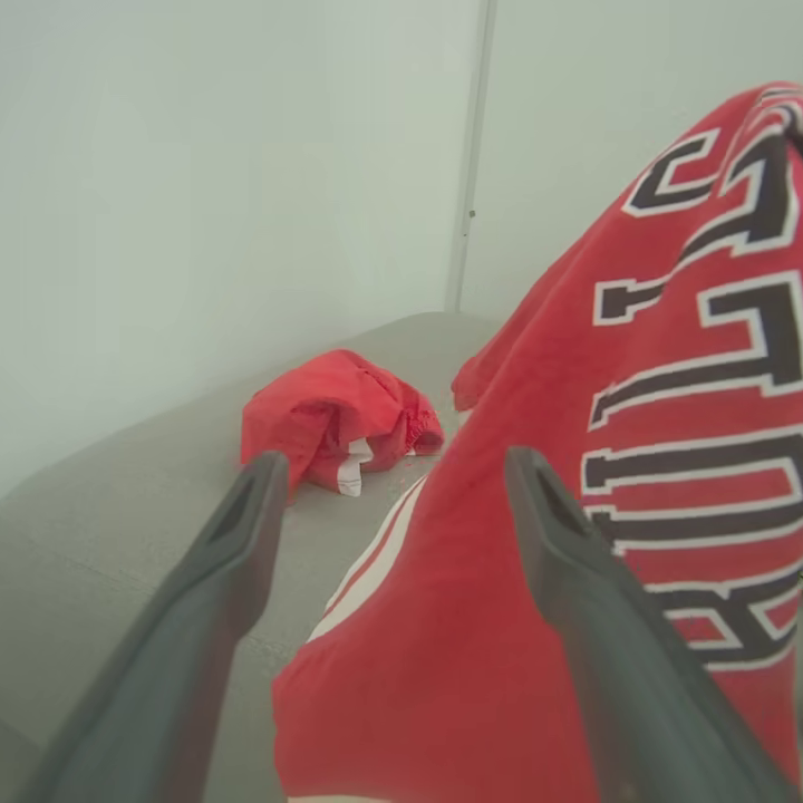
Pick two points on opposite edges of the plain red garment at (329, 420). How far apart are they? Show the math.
Real size ≈ 10.7 cm
Edges: (300, 367), (361, 476)
Apparent size = sqrt((361 - 300)^2 + (476 - 367)^2) = 125 px
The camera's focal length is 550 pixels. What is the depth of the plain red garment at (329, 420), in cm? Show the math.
Depth = focal length * real size / apparent size = 550 * 10.7 / 125 = 47.1 cm
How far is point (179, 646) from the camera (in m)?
0.067
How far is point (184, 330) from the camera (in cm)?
83.6
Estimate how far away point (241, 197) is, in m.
0.858
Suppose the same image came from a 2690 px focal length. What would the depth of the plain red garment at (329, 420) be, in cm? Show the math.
Depth = focal length * real size / apparent size = 2690 * 10.7 / 125 = 230.3 cm
